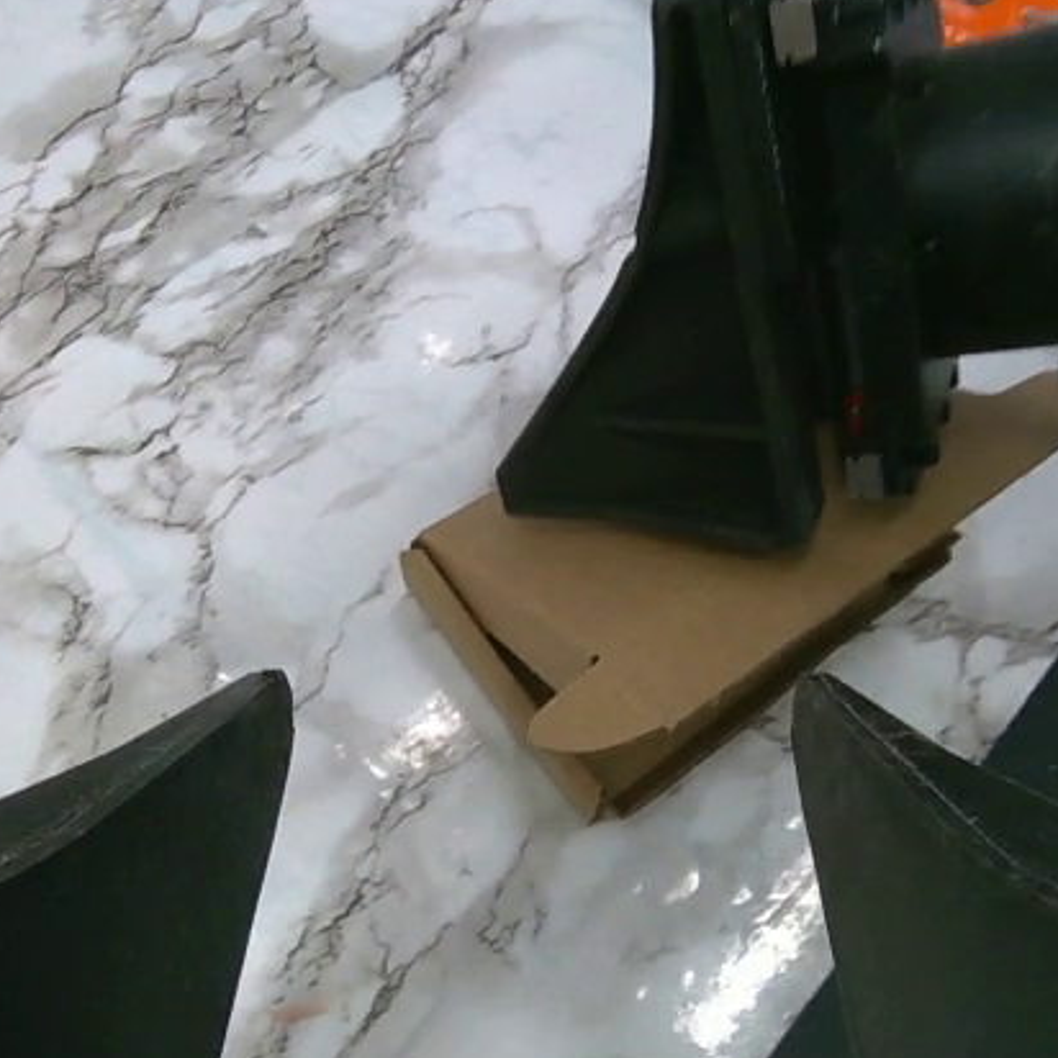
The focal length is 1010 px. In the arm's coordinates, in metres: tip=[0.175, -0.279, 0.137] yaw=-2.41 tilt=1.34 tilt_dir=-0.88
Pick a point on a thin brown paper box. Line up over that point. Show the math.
Thin brown paper box: at (622, 648)
Spot straight below the gripper: (464, 853)
Error right in the image ≈ 0.024 m
Error up in the image ≈ 0.028 m
Image right, in the arm's axes = (cos(yaw), sin(yaw)) = (cos(-2.41), sin(-2.41)) = (-0.744, -0.668)
Image up, in the arm's axes = (-sin(yaw), cos(yaw)) = (0.668, -0.744)
Move = error right · image right + error up · image up = 0.024 · (-0.744, -0.668) + 0.028 · (0.668, -0.744) = (0.001, -0.037) m
New position = tip + move = (0.175, -0.279) + (0.001, -0.037) = (0.176, -0.316) m
Distance to move = √(0.001² + (-0.037)²) = 0.037 m
Lined up to begin with (within 0.02 m)? 0.037 ≥ 0.02, so no
